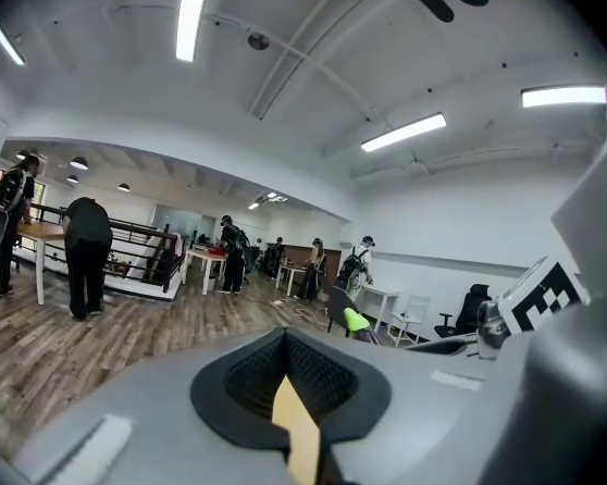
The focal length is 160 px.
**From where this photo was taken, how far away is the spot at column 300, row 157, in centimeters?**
325.8 cm.

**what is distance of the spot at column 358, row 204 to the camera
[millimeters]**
4286 mm.

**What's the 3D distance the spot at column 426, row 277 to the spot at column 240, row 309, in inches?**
138.2 in.

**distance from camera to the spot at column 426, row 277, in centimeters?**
281.3 cm.

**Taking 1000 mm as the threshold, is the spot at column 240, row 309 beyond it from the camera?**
Yes.

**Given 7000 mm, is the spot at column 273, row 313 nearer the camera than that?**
Yes.

